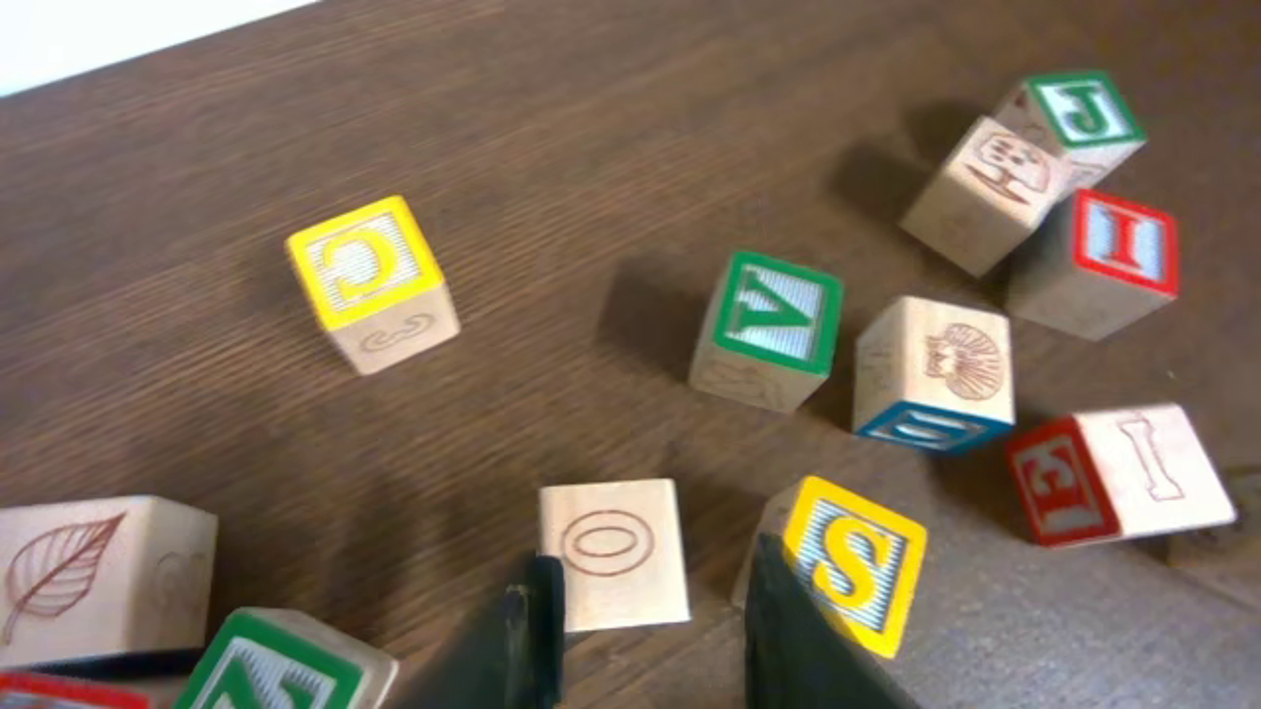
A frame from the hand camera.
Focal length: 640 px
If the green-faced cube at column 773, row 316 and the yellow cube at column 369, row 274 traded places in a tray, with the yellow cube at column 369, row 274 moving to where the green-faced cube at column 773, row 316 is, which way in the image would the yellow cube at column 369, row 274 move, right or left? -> right
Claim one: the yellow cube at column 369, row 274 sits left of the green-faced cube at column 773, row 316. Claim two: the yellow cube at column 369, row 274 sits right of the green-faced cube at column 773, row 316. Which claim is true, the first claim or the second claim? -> the first claim
